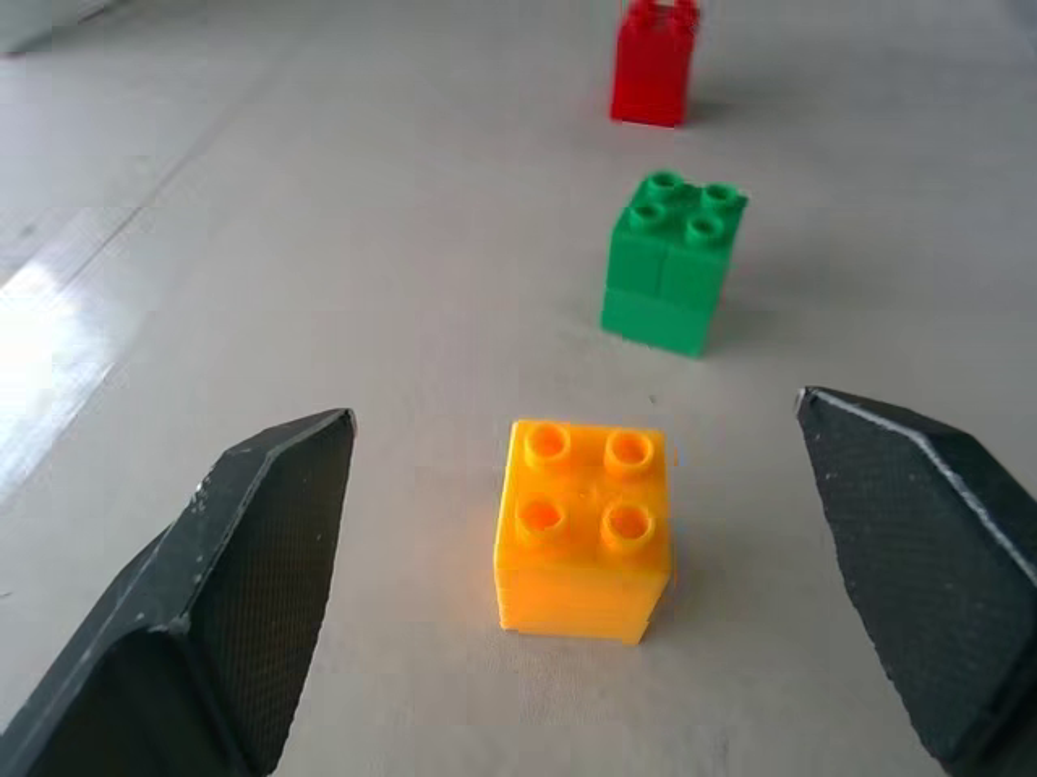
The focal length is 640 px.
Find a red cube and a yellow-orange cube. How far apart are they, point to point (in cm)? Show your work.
Red cube: pixel (652, 62), depth ≈ 25.3 cm
Yellow-orange cube: pixel (582, 528), depth ≈ 11.3 cm
Gap in the image plane ≈ 16.1 cm
Depth gap = 25.3 - 11.3 = 14.0 cm
Straight-line distance = √(gap in the image plane² + depth gap²) = √(16.1² + 14.0²) = 21.3 cm
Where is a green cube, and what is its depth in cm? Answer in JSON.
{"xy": [673, 264], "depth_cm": 16.8}
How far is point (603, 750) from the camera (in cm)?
12.1
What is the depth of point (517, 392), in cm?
17.4
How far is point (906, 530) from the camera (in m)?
0.074
